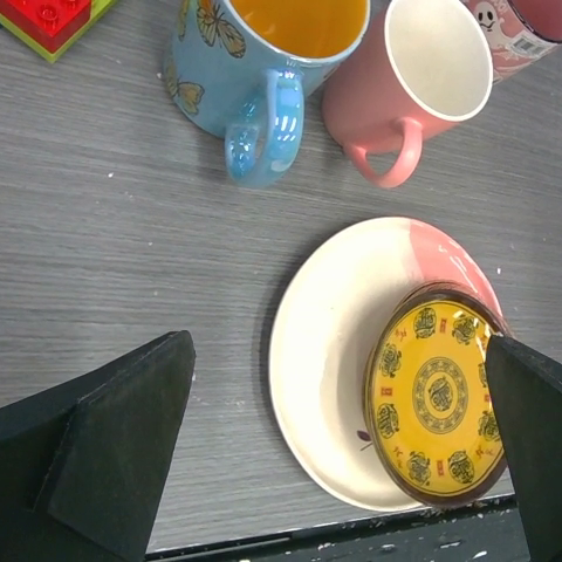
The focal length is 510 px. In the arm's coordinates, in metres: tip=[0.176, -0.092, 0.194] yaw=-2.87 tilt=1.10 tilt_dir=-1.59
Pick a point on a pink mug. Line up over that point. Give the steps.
Pink mug: at (440, 63)
Spot straight below the gripper: (190, 351)
Offset right in the image ≈ 0.134 m
Offset up in the image ≈ 0.186 m
Image right, in the arm's axes = (cos(yaw), sin(yaw)) = (cos(-2.87), sin(-2.87)) = (-0.963, -0.268)
Image up, in the arm's axes = (-sin(yaw), cos(yaw)) = (0.268, -0.963)
Move = offset right × image right + offset up × image up = 0.134 × (-0.963, -0.268) + 0.186 × (0.268, -0.963) = (-0.079, -0.215) m
New position = tip + move = (0.176, -0.092) + (-0.079, -0.215) = (0.097, -0.307) m
Length of the move = √((-0.079)² + (-0.215)²) = 0.229 m
Lined up before the move (within 0.02 m)? 0.229 ≥ 0.02, so no
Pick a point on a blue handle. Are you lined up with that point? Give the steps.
Blue handle: at (272, 129)
Spot straight below the gripper: (190, 351)
Offset right in the image ≈ 0.012 m
Offset up in the image ≈ 0.105 m
Image right, in the arm's axes = (cos(yaw), sin(yaw)) = (cos(-2.87), sin(-2.87)) = (-0.963, -0.268)
Image up, in the arm's axes = (-sin(yaw), cos(yaw)) = (0.268, -0.963)
Move = offset right × image right + offset up × image up = 0.012 × (-0.963, -0.268) + 0.105 × (0.268, -0.963) = (0.017, -0.104) m
New position = tip + move = (0.176, -0.092) + (0.017, -0.104) = (0.193, -0.196) m
Length of the move = √(0.017² + (-0.104)²) = 0.105 m
Lined up (within 0.02 m)? 0.105 ≥ 0.02, so no
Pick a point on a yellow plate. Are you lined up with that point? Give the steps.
Yellow plate: at (427, 401)
Spot straight below the gripper: (190, 351)
Offset right in the image ≈ 0.162 m
Offset up in the image ≈ -0.035 m
Image right, in the arm's axes = (cos(yaw), sin(yaw)) = (cos(-2.87), sin(-2.87)) = (-0.963, -0.268)
Image up, in the arm's axes = (-sin(yaw), cos(yaw)) = (0.268, -0.963)
Move = offset right × image right + offset up × image up = 0.162 × (-0.963, -0.268) + (-0.035) × (0.268, -0.963) = (-0.165, -0.010) m
New position = tip + move = (0.176, -0.092) + (-0.165, -0.010) = (0.011, -0.102) m
Length of the move = √((-0.165)² + (-0.010)²) = 0.165 m
Lined up (within 0.02 m)? 0.165 ≥ 0.02, so no
